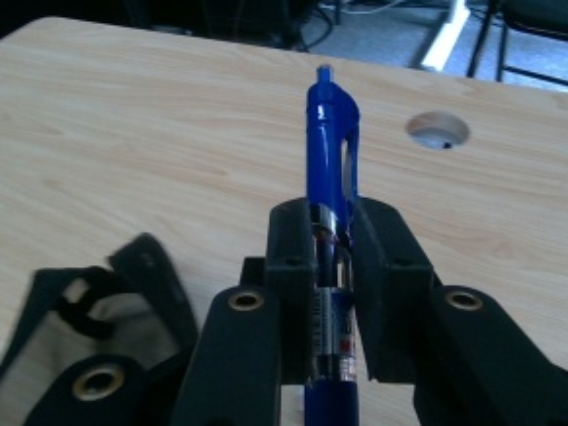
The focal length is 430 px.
closest to cam between the blue pen at pixel (328, 153) and the point at (401, 231)? Reply in plain English.
Between the blue pen at pixel (328, 153) and the point at (401, 231), the one more in the foreground is the point at (401, 231).
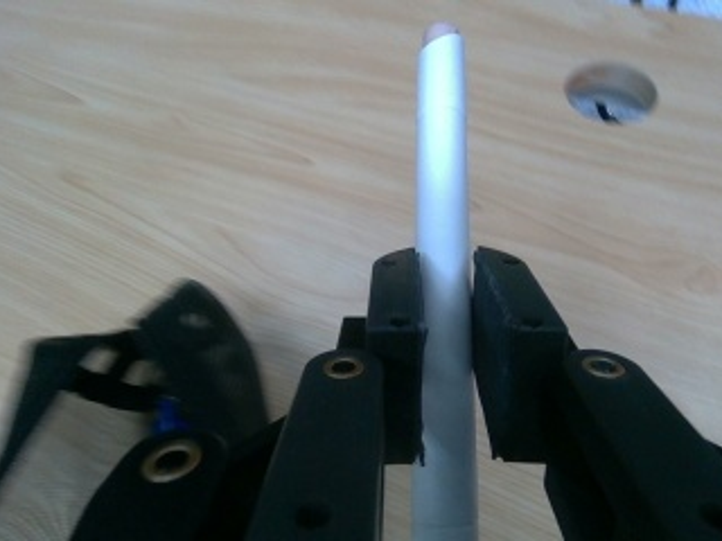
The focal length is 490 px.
closest to cam between the point at (650, 41) and the slim white pen at pixel (443, 213)? Reply in plain English.
Between the point at (650, 41) and the slim white pen at pixel (443, 213), the one more in the foreground is the slim white pen at pixel (443, 213).
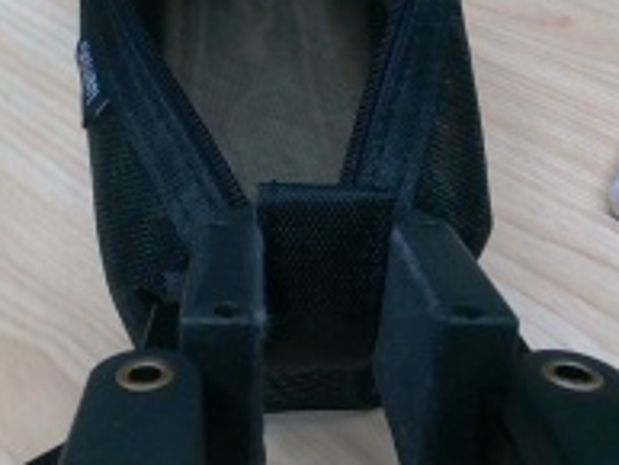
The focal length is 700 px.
closest to cam between the point at (594, 72) and the point at (485, 315)? Reply in plain English.
Between the point at (594, 72) and the point at (485, 315), the one more in the foreground is the point at (485, 315).
